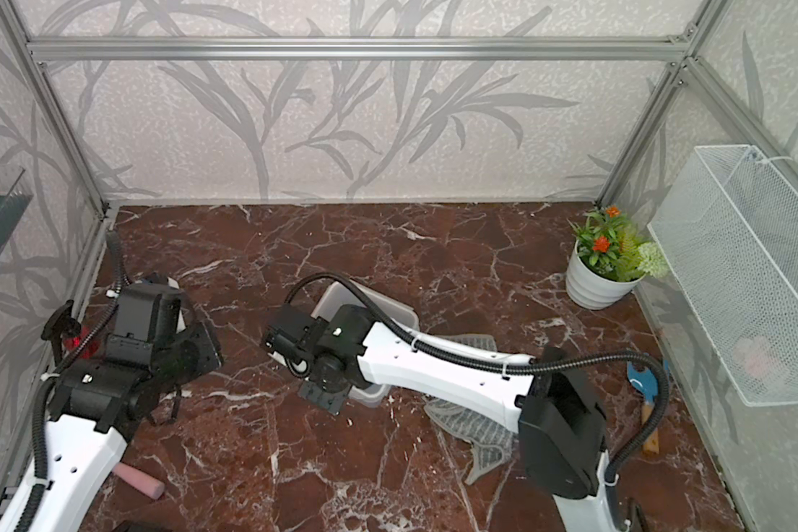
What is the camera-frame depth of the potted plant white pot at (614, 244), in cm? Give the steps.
Real size ≈ 15.6 cm
Edges: (584, 211), (645, 277)
Size in the image = sqrt((645 - 584)^2 + (277 - 211)^2) = 90 px
Focal length ≈ 530 px
Distance = focal length * real size / size in the image = 530 * 15.6 / 90 = 91.9 cm
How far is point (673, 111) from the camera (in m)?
1.036
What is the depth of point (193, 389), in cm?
94.5
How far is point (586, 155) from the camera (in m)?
1.184
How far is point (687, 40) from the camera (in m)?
0.943
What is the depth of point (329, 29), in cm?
96.1
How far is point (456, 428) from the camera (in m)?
0.886
